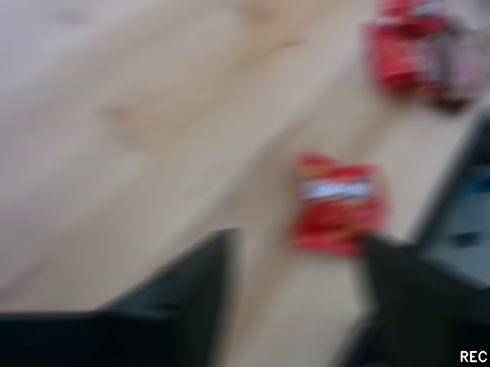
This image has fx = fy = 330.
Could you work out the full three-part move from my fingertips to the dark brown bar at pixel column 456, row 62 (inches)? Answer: right: 7, then up: 2, then forward: 9
